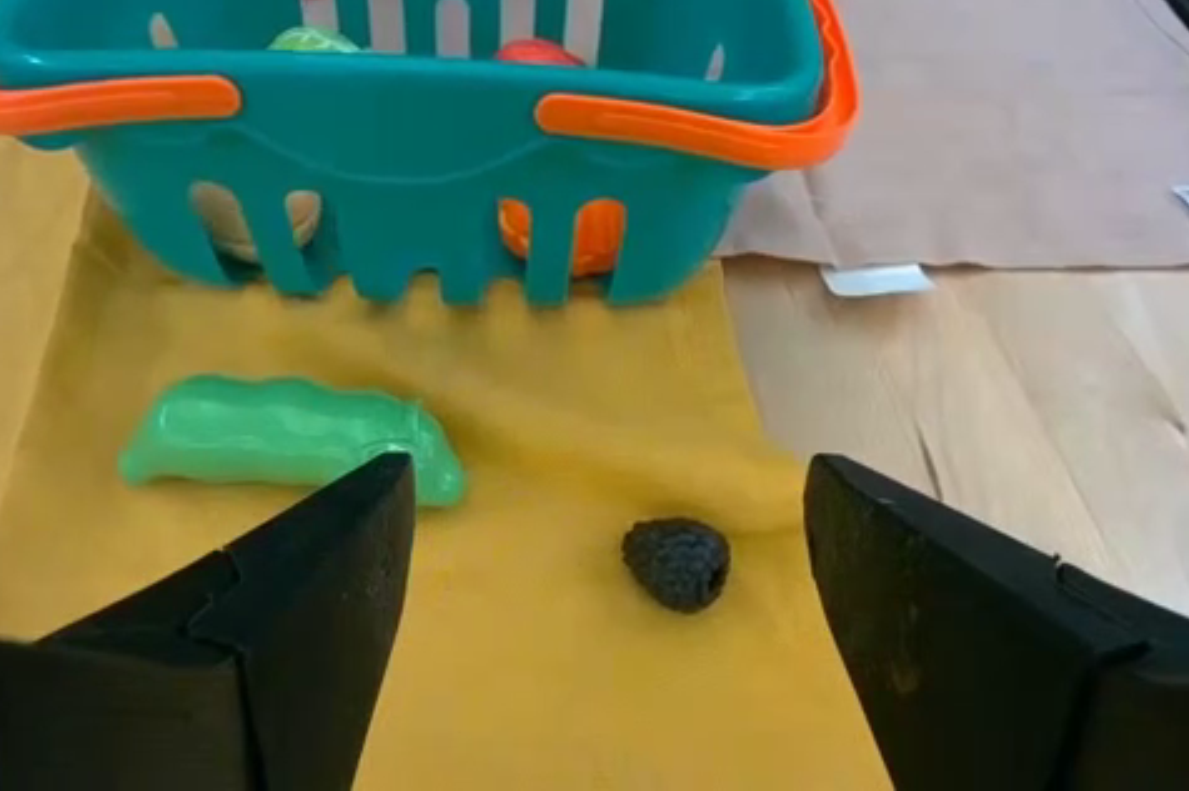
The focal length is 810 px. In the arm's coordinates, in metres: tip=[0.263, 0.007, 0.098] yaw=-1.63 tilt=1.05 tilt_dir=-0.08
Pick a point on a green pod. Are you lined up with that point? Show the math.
Green pod: at (279, 429)
Spot straight below the gripper: (568, 723)
Offset right in the picture ≈ -0.076 m
Offset up in the picture ≈ 0.065 m
Picture right, in the arm's axes = (cos(yaw), sin(yaw)) = (cos(-1.63), sin(-1.63)) = (-0.059, -0.998)
Picture up, in the arm's axes = (-sin(yaw), cos(yaw)) = (0.998, -0.059)
Move = offset right × picture right + offset up × picture up = -0.076 × (-0.059, -0.998) + 0.065 × (0.998, -0.059) = (0.069, 0.072) m
New position = tip + move = (0.263, 0.007) + (0.069, 0.072) = (0.332, 0.079) m
Length of the move = √(0.069² + 0.072²) = 0.100 m
Lined up (within 0.02 m)? 0.100 ≥ 0.02, so no
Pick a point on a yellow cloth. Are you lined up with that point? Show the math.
Yellow cloth: at (564, 689)
Spot straight below the gripper: (568, 723)
Offset right in the picture ≈ -0.001 m
Offset up in the picture ≈ 0.008 m
Picture right, in the arm's axes = (cos(yaw), sin(yaw)) = (cos(-1.63), sin(-1.63)) = (-0.059, -0.998)
Picture up, in the arm's axes = (-sin(yaw), cos(yaw)) = (0.998, -0.059)
Move = offset right × picture right + offset up × picture up = -0.001 × (-0.059, -0.998) + 0.008 × (0.998, -0.059) = (0.008, 0.001) m
New position = tip + move = (0.263, 0.007) + (0.008, 0.001) = (0.271, 0.008) m
Length of the move = √(0.008² + 0.001²) = 0.008 m
Lined up (within 0.02 m)? 0.008 < 0.02, so yes
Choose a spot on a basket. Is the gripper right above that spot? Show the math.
Basket: at (424, 138)
Spot straight below the gripper: (568, 723)
Offset right in the picture ≈ -0.036 m
Offset up in the picture ≈ 0.102 m
Picture right, in the arm's axes = (cos(yaw), sin(yaw)) = (cos(-1.63), sin(-1.63)) = (-0.059, -0.998)
Picture up, in the arm's axes = (-sin(yaw), cos(yaw)) = (0.998, -0.059)
Move = offset right × picture right + offset up × picture up = -0.036 × (-0.059, -0.998) + 0.102 × (0.998, -0.059) = (0.104, 0.030) m
New position = tip + move = (0.263, 0.007) + (0.104, 0.030) = (0.367, 0.037) m
Length of the move = √(0.104² + 0.030²) = 0.108 m
Lined up (within 0.02 m)? 0.108 ≥ 0.02, so no
